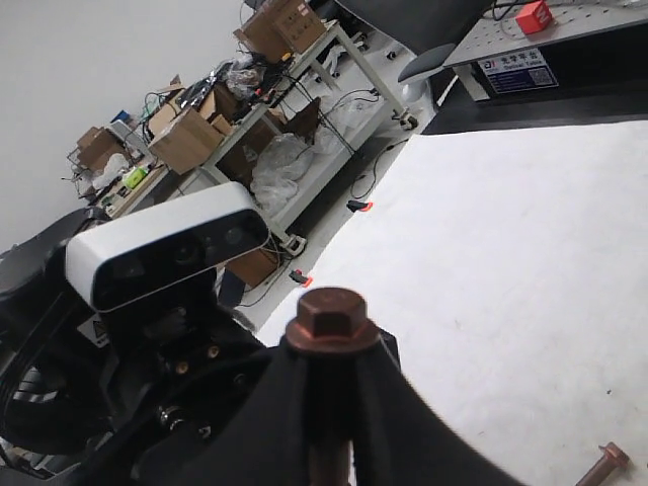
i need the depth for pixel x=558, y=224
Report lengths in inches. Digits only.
19.9

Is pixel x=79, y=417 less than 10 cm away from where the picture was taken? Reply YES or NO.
NO

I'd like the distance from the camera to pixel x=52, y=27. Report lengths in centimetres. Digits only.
318.2

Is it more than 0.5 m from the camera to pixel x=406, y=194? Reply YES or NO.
YES

